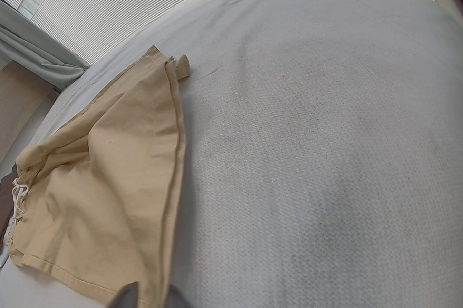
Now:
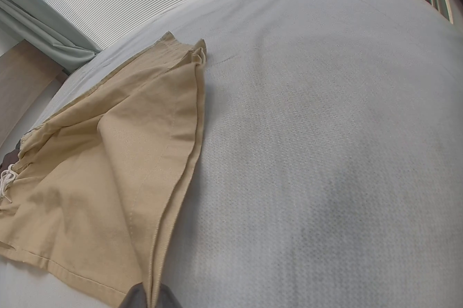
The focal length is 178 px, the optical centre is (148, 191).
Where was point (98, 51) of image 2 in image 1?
[86, 67]
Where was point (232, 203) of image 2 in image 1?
[221, 229]
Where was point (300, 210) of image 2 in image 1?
[290, 234]
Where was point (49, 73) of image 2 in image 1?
[41, 92]
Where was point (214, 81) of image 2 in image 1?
[199, 98]
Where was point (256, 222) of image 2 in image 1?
[245, 248]
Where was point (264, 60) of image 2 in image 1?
[248, 71]
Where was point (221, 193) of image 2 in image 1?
[209, 219]
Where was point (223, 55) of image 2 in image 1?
[206, 68]
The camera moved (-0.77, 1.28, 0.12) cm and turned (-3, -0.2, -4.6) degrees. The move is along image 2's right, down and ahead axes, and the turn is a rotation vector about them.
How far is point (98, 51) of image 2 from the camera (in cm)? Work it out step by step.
Match in image 1: (86, 67)
Lens distortion: too large to triangulate
Depth by eye ≈ 101.5 cm
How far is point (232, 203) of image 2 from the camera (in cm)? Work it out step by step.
Match in image 1: (221, 229)
Lens distortion: too large to triangulate
Depth by eye ≈ 9.5 cm
